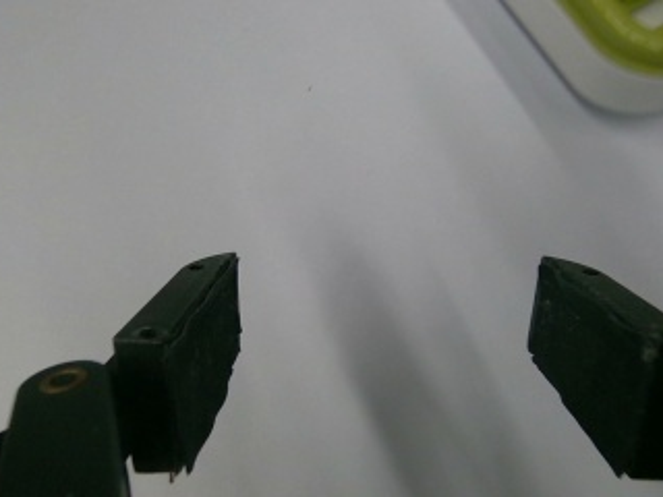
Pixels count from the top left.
1. Does the dish at pixel x=649, y=52 lie farther from the camera than point x=442, y=206?
[A] Yes
[B] No
B
2. Report the depth value at point x=506, y=220.
[A] 7.7 cm
[B] 2.3 cm
[C] 14.2 cm
[D] 4.2 cm
C
3. How far is the dish at pixel x=649, y=52 located from point x=210, y=332?
[A] 8.2 cm
[B] 12.7 cm
[C] 5.3 cm
[D] 3.4 cm
B
4. So how far away from us is point x=344, y=332 in this picture?
[A] 23.5 cm
[B] 8.7 cm
[C] 38.7 cm
[D] 14.3 cm
D
5. At what distance from the camera does point x=210, y=332 appear?
[A] 7.8 cm
[B] 5.4 cm
A
6. Tell me how far into the scene point x=431, y=344 sits, measured from the camera.
[A] 28.2 cm
[B] 6.6 cm
[C] 58.2 cm
[D] 13.7 cm
D
7. What's the distance from my viewpoint to point x=228, y=270?
[A] 16.4 cm
[B] 8.9 cm
B
